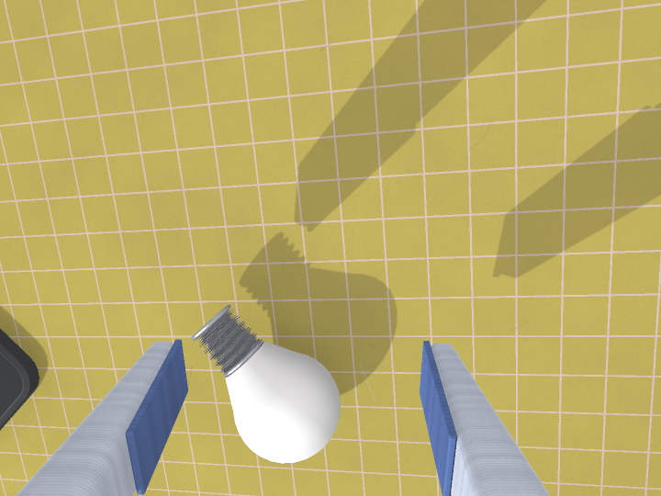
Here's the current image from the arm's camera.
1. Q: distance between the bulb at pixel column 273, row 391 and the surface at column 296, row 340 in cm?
3
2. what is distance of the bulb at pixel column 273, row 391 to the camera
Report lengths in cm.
15
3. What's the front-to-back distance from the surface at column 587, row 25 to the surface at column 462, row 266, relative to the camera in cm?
2
